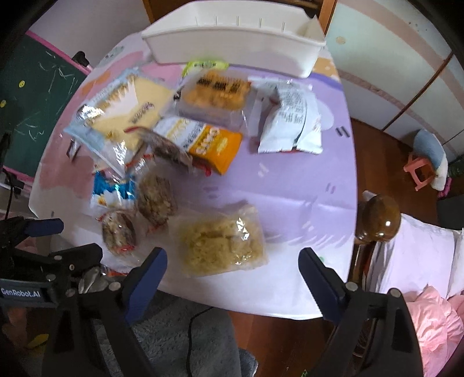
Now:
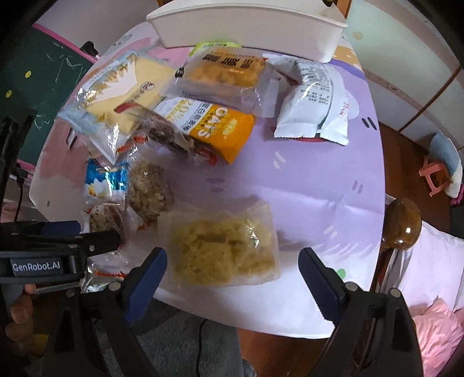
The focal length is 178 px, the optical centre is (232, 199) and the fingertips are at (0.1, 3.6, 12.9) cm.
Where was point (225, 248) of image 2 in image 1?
[224, 242]
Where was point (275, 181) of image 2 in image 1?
[260, 187]
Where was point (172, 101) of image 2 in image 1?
[171, 121]
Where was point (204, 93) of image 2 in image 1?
[198, 114]
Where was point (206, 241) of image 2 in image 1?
[208, 237]
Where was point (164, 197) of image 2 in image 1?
[171, 204]
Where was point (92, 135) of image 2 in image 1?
[100, 151]
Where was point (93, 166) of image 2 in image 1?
[101, 178]
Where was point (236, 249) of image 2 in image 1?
[232, 242]
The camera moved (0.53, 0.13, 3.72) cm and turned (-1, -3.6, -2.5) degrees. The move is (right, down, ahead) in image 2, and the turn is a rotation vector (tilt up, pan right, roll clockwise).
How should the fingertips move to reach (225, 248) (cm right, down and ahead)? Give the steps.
In image 1: (224, 242)
Lens distortion: small
Corrected for the turn = (224, 242) rotated by (1, 3.6, 2.5) degrees = (233, 239)
Shift in y = 239 − 248 = -9 px, too small to triangulate
Estimated depth ≈ 12.3 cm
Right of the camera = (x − centre x) × depth / focal length = (225 − 232) × 12.3 / 178 = -0.5 cm
Down from the camera = (y − centre y) × depth / focal length = (248 − 199) × 12.3 / 178 = 3.4 cm
From the fingertips = (right, down, depth) − fingertips = (-0.5, 3.4, 12.3) − (0.1, 3.6, 12.9) = (-0.6, -0.2, -0.6) cm
Is that point where the fingertips would close? yes
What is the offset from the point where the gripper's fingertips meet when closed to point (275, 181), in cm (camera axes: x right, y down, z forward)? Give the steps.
In image 1: (260, 187)
Lens distortion: small
Corrected for the turn = (260, 187) rotated by (1, 3.6, 2.5) degrees = (272, 185)
Shift in y = 185 − 181 = 4 px, too small to triangulate
Estimated depth ≈ 15.2 cm
Right of the camera = (x − centre x) × depth / focal length = (275 − 232) × 15.2 / 178 = 3.7 cm
Down from the camera = (y − centre y) × depth / focal length = (181 − 199) × 15.2 / 178 = -1.5 cm
From the fingertips = (right, down, depth) − fingertips = (3.7, -1.5, 15.2) − (0.1, 3.6, 12.9) = (3.6, -5.1, 2.3) cm
Is that point where the fingertips would close? no
